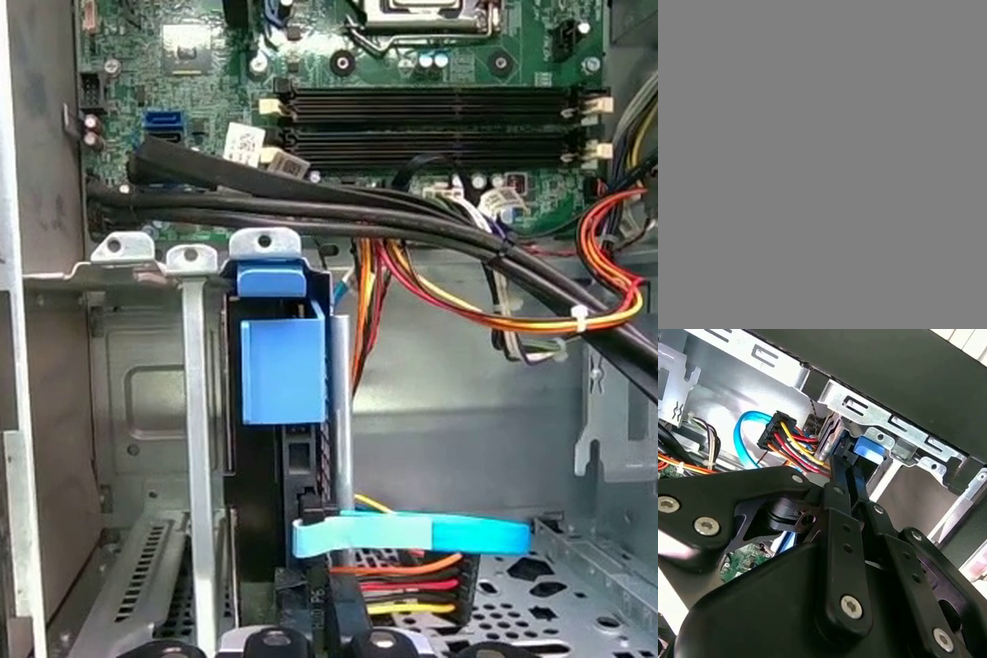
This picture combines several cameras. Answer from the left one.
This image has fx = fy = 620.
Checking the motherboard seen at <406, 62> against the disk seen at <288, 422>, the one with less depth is the disk.
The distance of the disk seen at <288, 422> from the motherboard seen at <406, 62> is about 209 mm.
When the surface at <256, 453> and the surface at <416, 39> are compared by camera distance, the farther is the surface at <416, 39>.
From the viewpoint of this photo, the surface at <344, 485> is 165 mm away.
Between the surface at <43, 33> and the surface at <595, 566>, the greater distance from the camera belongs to the surface at <595, 566>.
